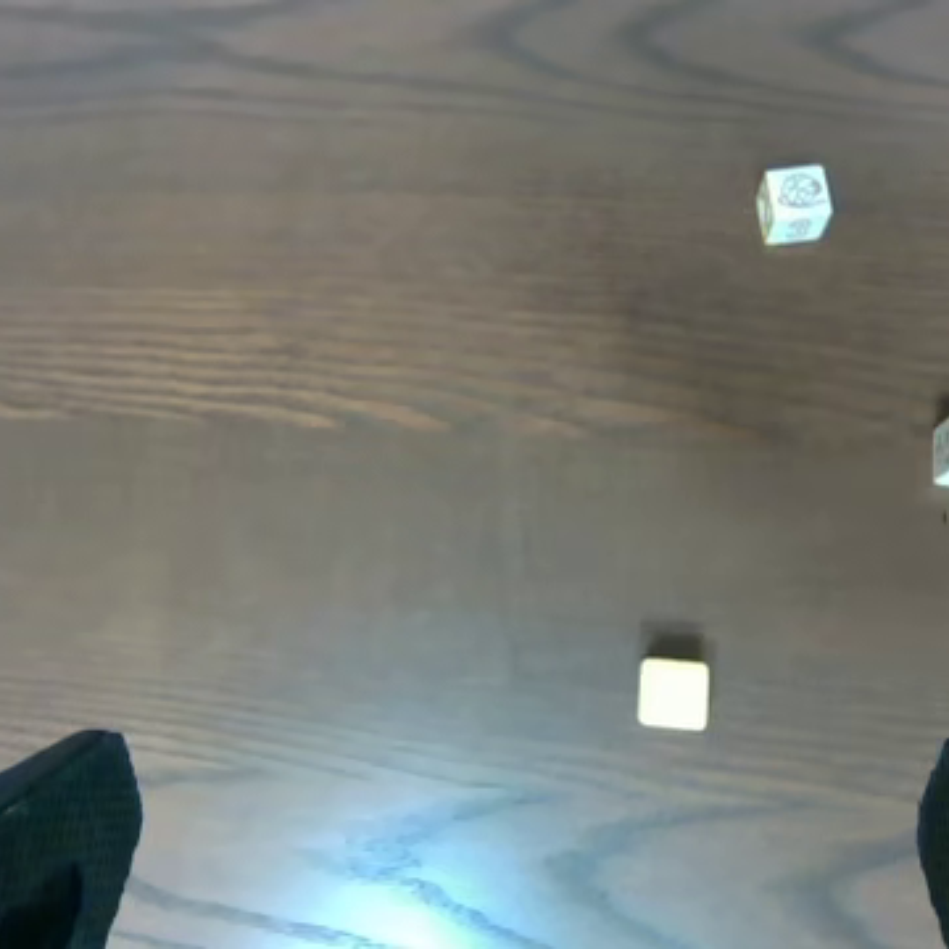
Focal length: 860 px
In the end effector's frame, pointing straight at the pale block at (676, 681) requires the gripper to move down.
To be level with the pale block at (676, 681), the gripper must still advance 24 centimeters.
